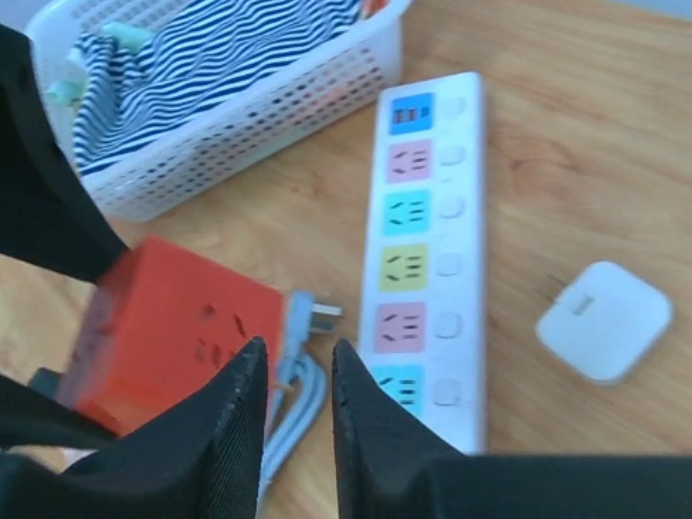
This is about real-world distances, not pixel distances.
How long would a straight line from the spot at x=190, y=260 to the spot at x=75, y=203 be?
Answer:
It comes to 4 centimeters.
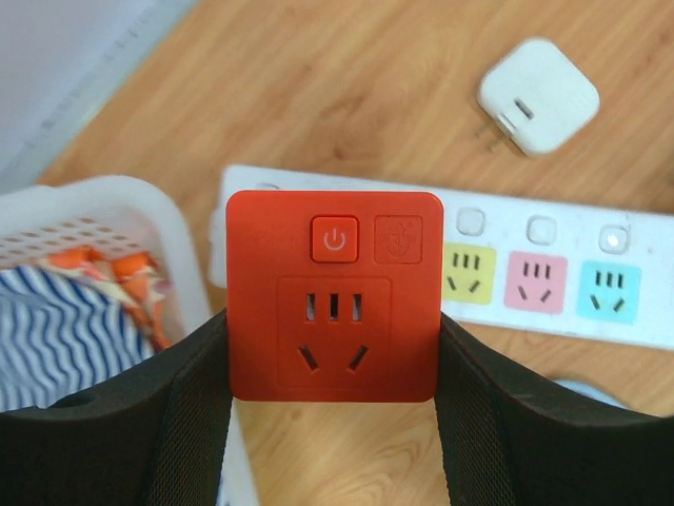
How long would a straight line from the spot at x=252, y=256 to the spot at x=646, y=135 be?
Answer:
It comes to 30 centimeters.
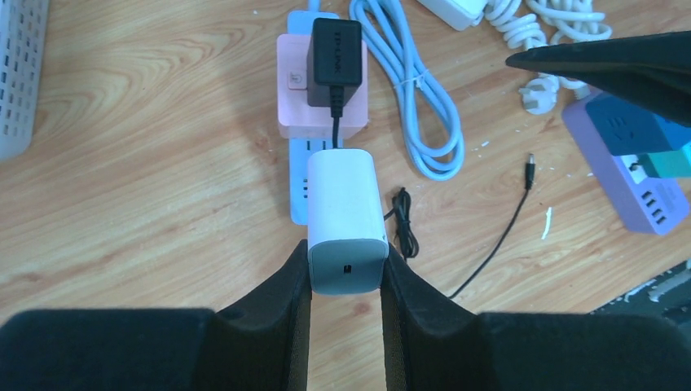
How long would a straight line from the spot at x=146, y=57 to the spot at x=193, y=68 be?
Answer:
It comes to 4 centimeters.
